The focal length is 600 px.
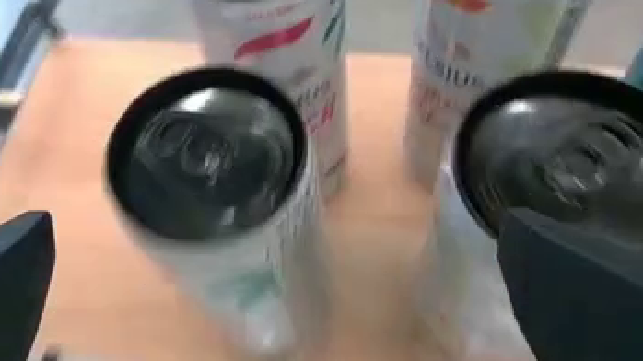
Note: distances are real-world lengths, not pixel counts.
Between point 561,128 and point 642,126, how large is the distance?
1.7 cm

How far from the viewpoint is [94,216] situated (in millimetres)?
333

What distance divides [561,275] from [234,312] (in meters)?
0.113

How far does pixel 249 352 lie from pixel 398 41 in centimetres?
138.3

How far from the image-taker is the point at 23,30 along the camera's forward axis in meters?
0.346

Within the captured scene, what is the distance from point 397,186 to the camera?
31.8 cm

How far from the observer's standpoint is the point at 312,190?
161 mm

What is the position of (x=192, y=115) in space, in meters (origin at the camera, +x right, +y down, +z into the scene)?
(-0.035, -0.018, 0.160)

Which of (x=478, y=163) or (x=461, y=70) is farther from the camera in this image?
(x=461, y=70)

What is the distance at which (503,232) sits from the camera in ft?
0.374

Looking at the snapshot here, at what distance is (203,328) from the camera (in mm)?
306

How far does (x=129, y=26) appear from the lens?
5.427 feet

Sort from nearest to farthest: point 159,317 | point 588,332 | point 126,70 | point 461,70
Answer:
point 588,332 → point 461,70 → point 159,317 → point 126,70

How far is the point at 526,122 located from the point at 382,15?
1.532 meters

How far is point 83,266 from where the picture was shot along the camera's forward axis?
1.053 feet

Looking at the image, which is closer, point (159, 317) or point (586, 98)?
point (586, 98)

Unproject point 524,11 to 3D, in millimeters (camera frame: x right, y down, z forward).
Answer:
(61, -51, 190)

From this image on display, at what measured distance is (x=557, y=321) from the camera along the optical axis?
99 mm

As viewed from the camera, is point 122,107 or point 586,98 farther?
point 122,107

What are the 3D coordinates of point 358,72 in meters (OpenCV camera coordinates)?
(0.020, -0.062, 0.351)

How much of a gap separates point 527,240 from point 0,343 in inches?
3.31

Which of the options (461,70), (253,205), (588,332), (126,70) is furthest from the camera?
(126,70)

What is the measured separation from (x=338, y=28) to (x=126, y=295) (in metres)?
0.190
